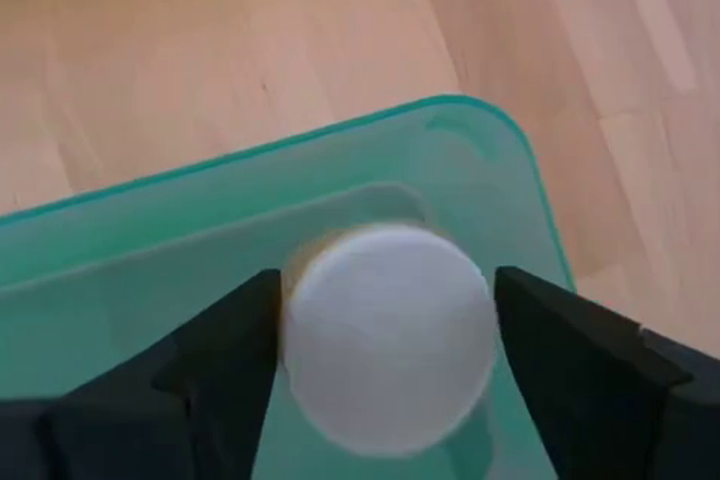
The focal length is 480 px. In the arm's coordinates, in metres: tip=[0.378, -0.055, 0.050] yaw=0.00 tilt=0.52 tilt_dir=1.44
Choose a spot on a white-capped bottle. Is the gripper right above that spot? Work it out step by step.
White-capped bottle: pixel (386, 333)
Where the gripper would land: (396, 293)
Error right in the picture ≈ -0.005 m
Error up in the picture ≈ -0.007 m
Picture right, in the arm's axes = (cos(yaw), sin(yaw)) = (cos(0.00), sin(0.00)) = (1.000, 0.000)
Picture up, in the arm's axes = (-sin(yaw), cos(yaw)) = (0.000, 1.000)
Move = error right * picture right + error up * picture up = -0.005 * (1.000, 0.000) + (-0.007) * (0.000, 1.000) = (-0.005, -0.007) m
New position = tip + move = (0.378, -0.055) + (-0.005, -0.007) = (0.373, -0.062) m
Distance to move = sqrt((-0.005)^2 + (-0.007)^2) = 0.009 m
Lined up (within 0.02 m)? 0.009 < 0.02, so yes
